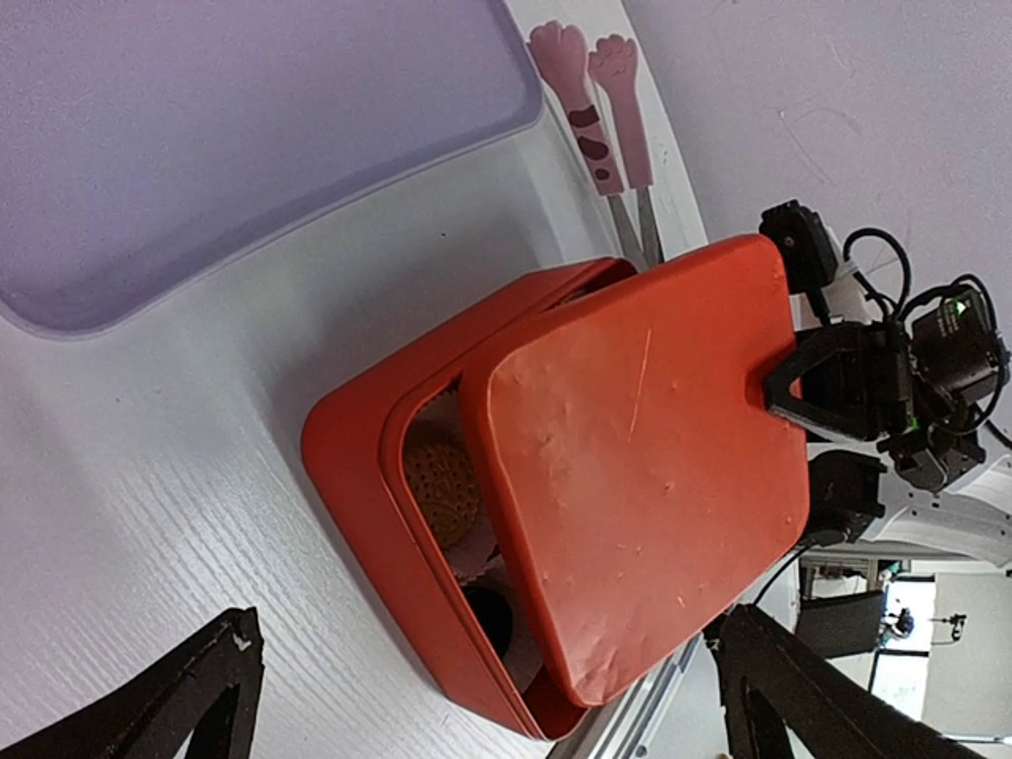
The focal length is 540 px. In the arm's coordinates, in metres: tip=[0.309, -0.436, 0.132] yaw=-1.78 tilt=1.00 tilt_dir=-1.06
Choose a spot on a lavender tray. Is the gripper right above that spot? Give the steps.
Lavender tray: at (177, 130)
Where the gripper would land: (234, 551)
Error right in the image ~ -0.040 m
Error up in the image ~ 0.147 m
Image right, in the arm's axes = (cos(yaw), sin(yaw)) = (cos(-1.78), sin(-1.78)) = (-0.208, -0.978)
Image up, in the arm's axes = (-sin(yaw), cos(yaw)) = (0.978, -0.208)
Move = error right * image right + error up * image up = -0.040 * (-0.208, -0.978) + 0.147 * (0.978, -0.208) = (0.152, 0.009) m
Target = tip + move = (0.309, -0.436) + (0.152, 0.009) = (0.461, -0.427) m
Distance to move = sqrt(0.152**2 + 0.009**2) = 0.152 m
Lined up (within 0.02 m)? 0.152 >= 0.02, so no
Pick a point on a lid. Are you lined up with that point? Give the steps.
Lid: at (644, 483)
Where the gripper would land: (234, 551)
Error right in the image ~ 0.122 m
Error up in the image ~ 0.025 m
Image right, in the arm's axes = (cos(yaw), sin(yaw)) = (cos(-1.78), sin(-1.78)) = (-0.208, -0.978)
Image up, in the arm's axes = (-sin(yaw), cos(yaw)) = (0.978, -0.208)
Move = error right * image right + error up * image up = 0.122 * (-0.208, -0.978) + 0.025 * (0.978, -0.208) = (-0.001, -0.125) m
Target = tip + move = (0.309, -0.436) + (-0.001, -0.125) = (0.308, -0.561) m
Distance to move = sqrt((-0.001)**2 + (-0.125)**2) = 0.125 m
Lined up (within 0.02 m)? 0.125 >= 0.02, so no
